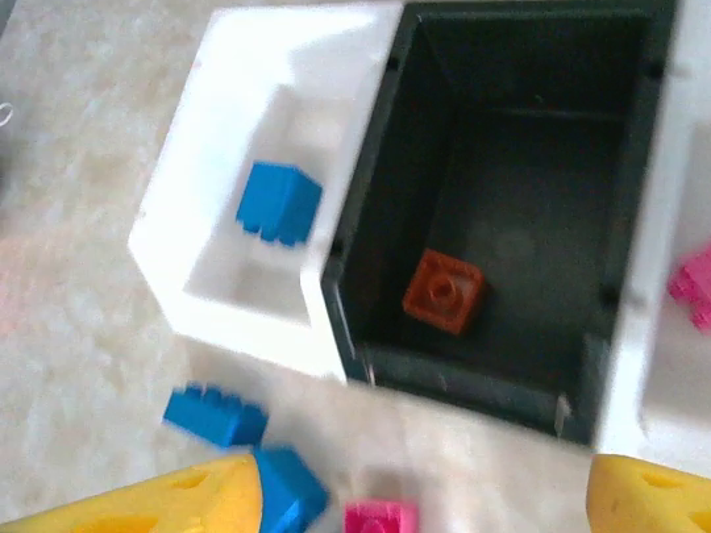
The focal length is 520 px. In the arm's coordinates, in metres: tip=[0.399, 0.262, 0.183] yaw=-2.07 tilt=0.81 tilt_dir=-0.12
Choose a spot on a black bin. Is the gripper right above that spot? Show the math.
Black bin: pixel (504, 154)
Spot straight below the gripper: (551, 453)
Gap right in the image ≈ -0.013 m
Gap up in the image ≈ 0.158 m
Image right, in the arm's axes = (cos(yaw), sin(yaw)) = (cos(-2.07), sin(-2.07)) = (-0.479, -0.878)
Image up, in the arm's axes = (-sin(yaw), cos(yaw)) = (0.878, -0.479)
Move = gap right × image right + gap up × image up = -0.013 × (-0.479, -0.878) + 0.158 × (0.878, -0.479) = (0.145, -0.064) m
Target = tip + move = (0.399, 0.262) + (0.145, -0.064) = (0.544, 0.198) m
Distance to move = √(0.145² + (-0.064)²) = 0.158 m
Lined up (within 0.02 m)? 0.158 ≥ 0.02, so no
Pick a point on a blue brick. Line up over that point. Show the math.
Blue brick: pixel (206, 412)
Spot straight below the gripper: (551, 453)
Gap right in the image ≈ -0.180 m
Gap up in the image ≈ 0.021 m
Image right, in the arm's axes = (cos(yaw), sin(yaw)) = (cos(-2.07), sin(-2.07)) = (-0.479, -0.878)
Image up, in the arm's axes = (-sin(yaw), cos(yaw)) = (0.878, -0.479)
Move = gap right × image right + gap up × image up = -0.180 × (-0.479, -0.878) + 0.021 × (0.878, -0.479) = (0.105, 0.148) m
Target = tip + move = (0.399, 0.262) + (0.105, 0.148) = (0.504, 0.410) m
Distance to move = √(0.105² + 0.148²) = 0.181 m
Lined up before the move (within 0.02 m)? 0.181 ≥ 0.02, so no
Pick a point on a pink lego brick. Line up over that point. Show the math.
Pink lego brick: pixel (378, 529)
Spot straight below the gripper: (551, 453)
Gap right in the image ≈ -0.081 m
Gap up in the image ≈ -0.035 m
Image right, in the arm's axes = (cos(yaw), sin(yaw)) = (cos(-2.07), sin(-2.07)) = (-0.479, -0.878)
Image up, in the arm's axes = (-sin(yaw), cos(yaw)) = (0.878, -0.479)
Move = gap right × image right + gap up × image up = -0.081 × (-0.479, -0.878) + (-0.035) × (0.878, -0.479) = (0.008, 0.088) m
Target = tip + move = (0.399, 0.262) + (0.008, 0.088) = (0.407, 0.350) m
Distance to move = √(0.008² + 0.088²) = 0.088 m
Lined up before the move (within 0.02 m)? 0.088 ≥ 0.02, so no
